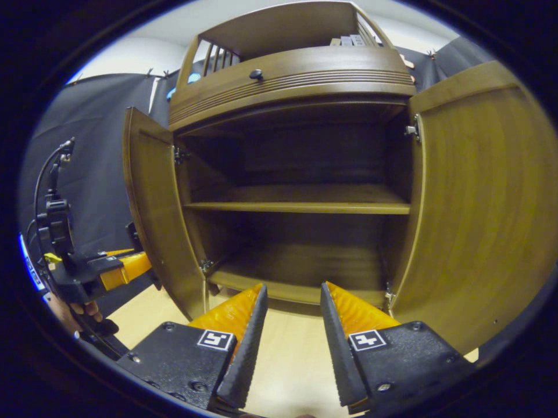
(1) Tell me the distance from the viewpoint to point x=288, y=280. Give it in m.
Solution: approx. 0.528 metres
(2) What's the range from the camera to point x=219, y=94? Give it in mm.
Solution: approx. 327 millimetres
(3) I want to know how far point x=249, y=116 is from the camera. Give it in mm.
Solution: approx. 350 millimetres
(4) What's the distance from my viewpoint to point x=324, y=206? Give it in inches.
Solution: approx. 13.2 inches
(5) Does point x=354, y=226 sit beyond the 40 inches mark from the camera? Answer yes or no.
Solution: no
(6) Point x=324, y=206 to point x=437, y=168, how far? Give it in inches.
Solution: approx. 8.4 inches
